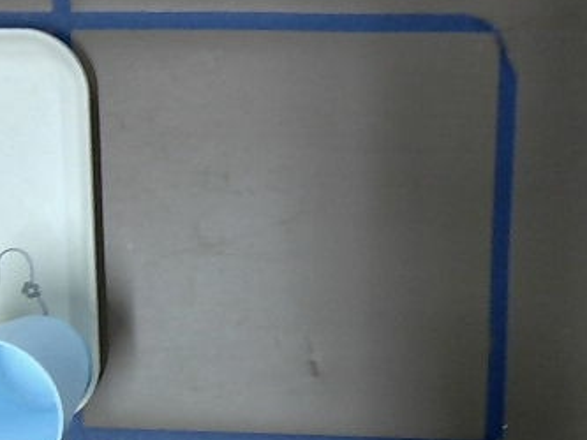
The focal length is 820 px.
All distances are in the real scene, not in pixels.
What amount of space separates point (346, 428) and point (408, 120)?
17.7 cm

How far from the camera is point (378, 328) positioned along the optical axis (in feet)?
1.50

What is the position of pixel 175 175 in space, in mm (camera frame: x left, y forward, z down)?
(65, 449, -25)

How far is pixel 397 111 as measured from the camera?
1.440ft

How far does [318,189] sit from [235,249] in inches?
2.24

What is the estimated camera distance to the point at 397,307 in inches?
17.90

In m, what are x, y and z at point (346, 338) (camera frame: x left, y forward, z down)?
(-0.030, 0.458, 0.067)

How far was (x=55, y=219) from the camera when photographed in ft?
1.49

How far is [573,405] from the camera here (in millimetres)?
459

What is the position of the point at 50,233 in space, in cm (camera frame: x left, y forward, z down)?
(13.6, 45.5, 0.7)

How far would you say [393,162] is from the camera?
443mm

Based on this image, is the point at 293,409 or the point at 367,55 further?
the point at 293,409

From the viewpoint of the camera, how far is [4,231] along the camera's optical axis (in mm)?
456

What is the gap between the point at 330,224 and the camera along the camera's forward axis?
44.9cm

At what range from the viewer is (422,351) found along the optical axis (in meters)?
0.46

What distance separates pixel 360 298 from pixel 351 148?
83mm

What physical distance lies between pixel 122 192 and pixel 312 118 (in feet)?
0.37

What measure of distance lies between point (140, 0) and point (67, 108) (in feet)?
0.23

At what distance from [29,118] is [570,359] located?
326 millimetres
